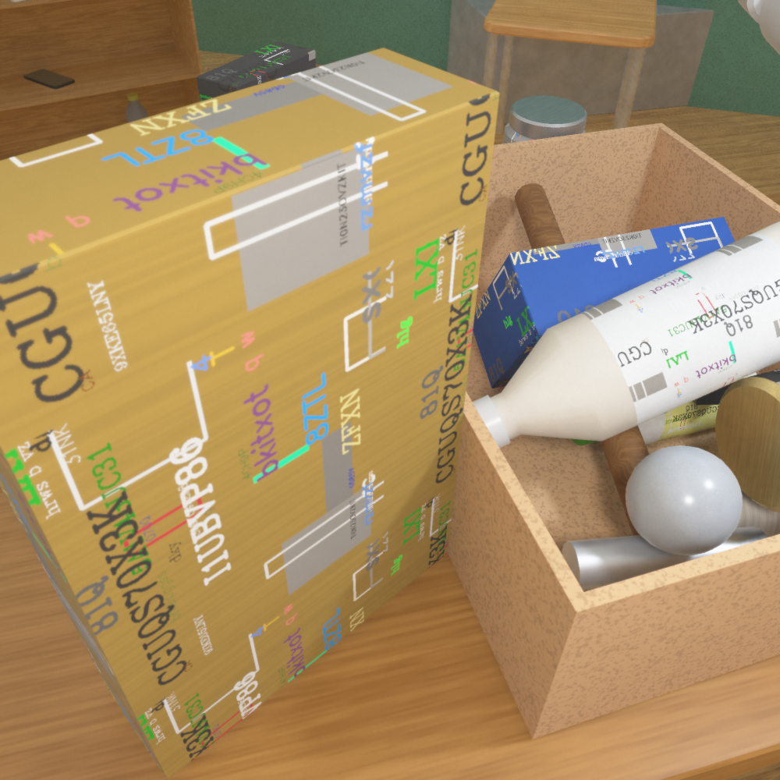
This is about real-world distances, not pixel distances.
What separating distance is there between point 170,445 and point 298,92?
13.0cm

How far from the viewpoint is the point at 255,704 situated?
378mm

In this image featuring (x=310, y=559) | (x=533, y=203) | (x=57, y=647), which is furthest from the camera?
(x=533, y=203)

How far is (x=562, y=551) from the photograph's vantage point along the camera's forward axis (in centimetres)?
41.4

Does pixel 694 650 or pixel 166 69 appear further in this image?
pixel 166 69

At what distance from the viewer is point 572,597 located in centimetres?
29.6

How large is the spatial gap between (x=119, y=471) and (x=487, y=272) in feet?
1.63

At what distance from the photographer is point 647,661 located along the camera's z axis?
1.153 feet

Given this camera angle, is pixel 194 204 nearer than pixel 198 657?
Yes

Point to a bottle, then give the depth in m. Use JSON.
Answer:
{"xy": [648, 348], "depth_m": 0.376}

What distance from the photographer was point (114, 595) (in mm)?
259

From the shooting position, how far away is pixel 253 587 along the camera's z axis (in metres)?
0.32

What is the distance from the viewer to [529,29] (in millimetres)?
1913

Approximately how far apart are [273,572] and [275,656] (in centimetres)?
6.7

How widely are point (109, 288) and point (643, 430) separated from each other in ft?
1.26

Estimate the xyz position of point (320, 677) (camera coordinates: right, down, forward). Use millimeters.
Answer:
(-37, 154, 397)

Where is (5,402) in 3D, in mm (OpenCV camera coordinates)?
(-99, 3, 191)

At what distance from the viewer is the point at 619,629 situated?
315 millimetres
